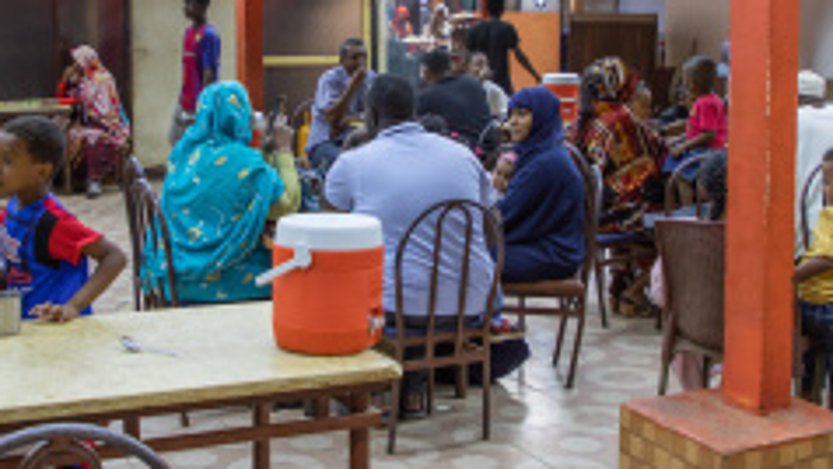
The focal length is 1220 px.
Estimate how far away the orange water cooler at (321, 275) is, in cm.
271.7
